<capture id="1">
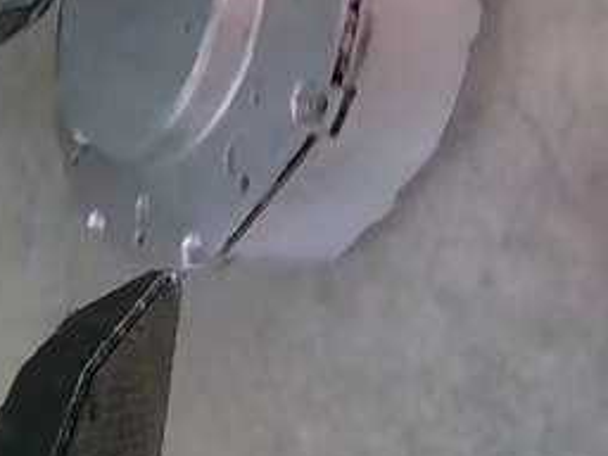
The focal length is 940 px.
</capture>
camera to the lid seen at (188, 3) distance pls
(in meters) 0.132 m.
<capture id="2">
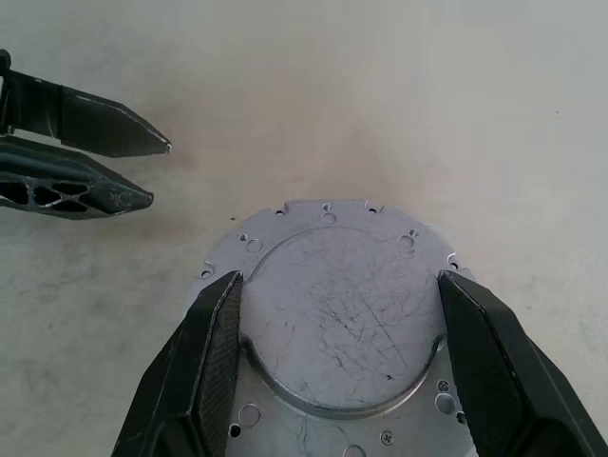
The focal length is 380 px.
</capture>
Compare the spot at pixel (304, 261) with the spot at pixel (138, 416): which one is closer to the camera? The spot at pixel (138, 416).
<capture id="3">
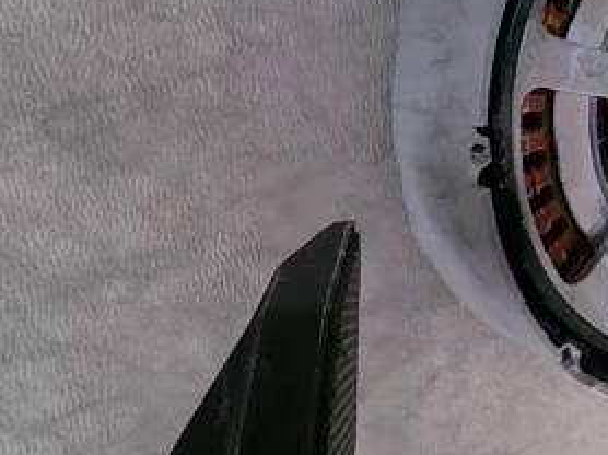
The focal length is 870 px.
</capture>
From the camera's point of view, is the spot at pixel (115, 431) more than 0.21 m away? No.
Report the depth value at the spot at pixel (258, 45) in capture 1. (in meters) 0.128 m.
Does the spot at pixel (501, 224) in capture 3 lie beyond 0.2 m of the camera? No.
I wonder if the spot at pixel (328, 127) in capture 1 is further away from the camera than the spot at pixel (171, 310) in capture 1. Yes.
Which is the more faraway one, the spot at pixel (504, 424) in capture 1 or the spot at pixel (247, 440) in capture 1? The spot at pixel (247, 440) in capture 1.
